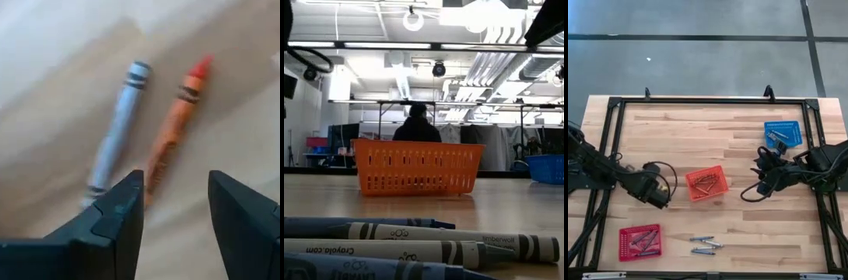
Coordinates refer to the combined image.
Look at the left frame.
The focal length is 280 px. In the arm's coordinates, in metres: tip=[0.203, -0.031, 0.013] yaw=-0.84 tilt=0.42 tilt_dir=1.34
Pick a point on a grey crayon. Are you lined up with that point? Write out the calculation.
Grey crayon: pixel (117, 126)
Going straight down, the gripper lands at: (189, 175)
Offset right in the image ≈ -0.037 m
Offset up in the image ≈ 0.024 m
Image right, in the arm's axes = (cos(yaw), sin(yaw)) = (cos(-0.84), sin(-0.84)) = (0.667, -0.745)
Image up, in the arm's axes = (-sin(yaw), cos(yaw)) = (0.745, 0.667)
Move = offset right × image right + offset up × image up = -0.037 × (0.667, -0.745) + 0.024 × (0.745, 0.667) = (-0.007, 0.044) m
New position = tip + move = (0.203, -0.031) + (-0.007, 0.044) = (0.196, 0.013) m
Distance to move = √((-0.007)² + 0.044²) = 0.045 m
Lined up (within 0.02 m)? 0.045 ≥ 0.02, so no
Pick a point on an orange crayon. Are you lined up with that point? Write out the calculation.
Orange crayon: pixel (173, 126)
Going straight down, the gripper lands at: (189, 175)
Offset right in the image ≈ -0.008 m
Offset up in the image ≈ 0.024 m
Image right, in the arm's axes = (cos(yaw), sin(yaw)) = (cos(-0.84), sin(-0.84)) = (0.667, -0.745)
Image up, in the arm's axes = (-sin(yaw), cos(yaw)) = (0.745, 0.667)
Move = offset right × image right + offset up × image up = -0.008 × (0.667, -0.745) + 0.024 × (0.745, 0.667) = (0.013, 0.022) m
New position = tip + move = (0.203, -0.031) + (0.013, 0.022) = (0.216, -0.009) m
Distance to move = √(0.013² + 0.022²) = 0.026 m
Lined up (within 0.02 m)? 0.026 ≥ 0.02, so no
